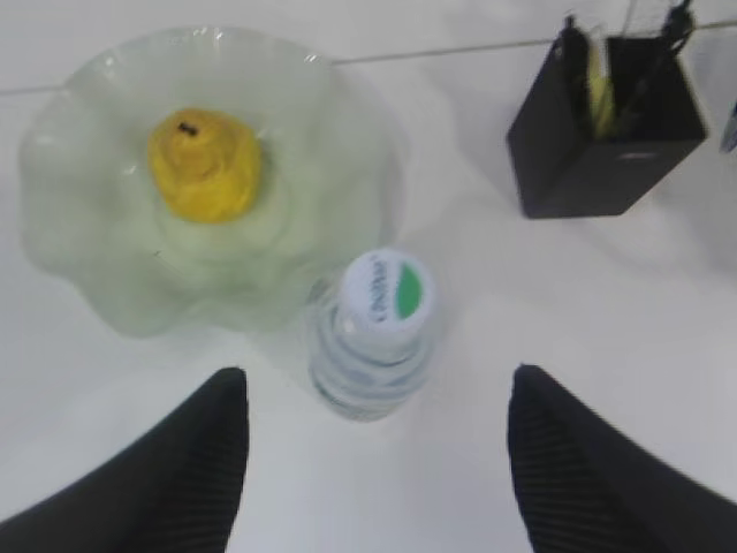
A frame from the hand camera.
**Is the gripper going to be short of the bottle even after moving 1 in in the direction it points? True or false?**
True.

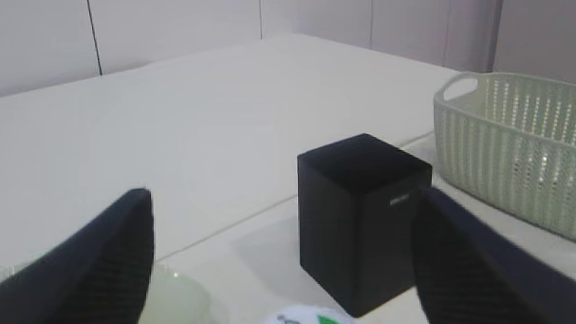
**Is the gripper going to be short of the basket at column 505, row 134 even after moving 7 in in the direction it points? True or false?**
True.

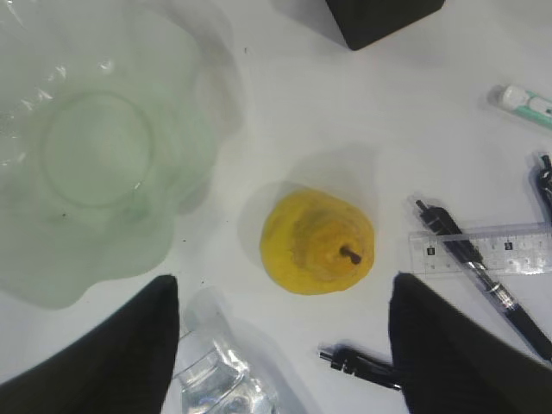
**Is the gripper going to be short of the yellow pear even after moving 1.7 in in the direction it points? True or false?**
True.

